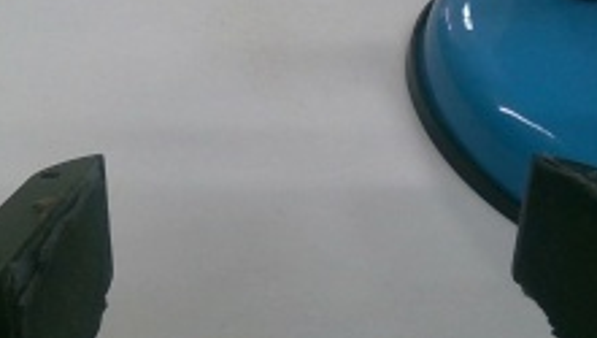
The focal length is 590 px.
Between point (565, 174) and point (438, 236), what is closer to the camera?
point (565, 174)

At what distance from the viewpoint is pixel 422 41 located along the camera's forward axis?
0.20 metres

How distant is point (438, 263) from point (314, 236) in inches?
1.35

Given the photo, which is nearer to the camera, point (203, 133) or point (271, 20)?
point (203, 133)

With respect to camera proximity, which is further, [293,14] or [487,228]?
[293,14]

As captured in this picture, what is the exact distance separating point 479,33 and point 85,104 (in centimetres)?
12.4

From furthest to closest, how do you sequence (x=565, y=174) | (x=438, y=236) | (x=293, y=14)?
(x=293, y=14) > (x=438, y=236) > (x=565, y=174)

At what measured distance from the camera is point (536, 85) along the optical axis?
0.18 metres

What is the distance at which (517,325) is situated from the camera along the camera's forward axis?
153mm

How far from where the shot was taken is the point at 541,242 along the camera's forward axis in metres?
0.10

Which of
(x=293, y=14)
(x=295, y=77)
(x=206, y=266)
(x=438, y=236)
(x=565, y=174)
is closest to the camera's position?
(x=565, y=174)

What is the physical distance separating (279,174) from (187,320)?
52 mm

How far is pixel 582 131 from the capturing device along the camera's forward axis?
0.557 ft

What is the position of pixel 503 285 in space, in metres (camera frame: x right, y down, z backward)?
(0.055, 0.031, -0.161)

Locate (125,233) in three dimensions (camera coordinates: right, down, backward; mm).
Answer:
(-45, 17, -147)

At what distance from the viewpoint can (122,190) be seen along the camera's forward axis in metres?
0.16

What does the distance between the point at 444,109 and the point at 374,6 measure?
66mm

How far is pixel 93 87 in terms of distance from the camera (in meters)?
0.18

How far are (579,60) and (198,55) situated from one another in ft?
0.40

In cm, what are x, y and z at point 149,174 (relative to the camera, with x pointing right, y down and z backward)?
(-4.2, 0.1, -16.1)

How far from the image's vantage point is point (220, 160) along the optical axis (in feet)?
0.55

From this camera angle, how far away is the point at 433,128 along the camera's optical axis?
0.19 meters

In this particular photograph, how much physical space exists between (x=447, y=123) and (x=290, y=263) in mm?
70
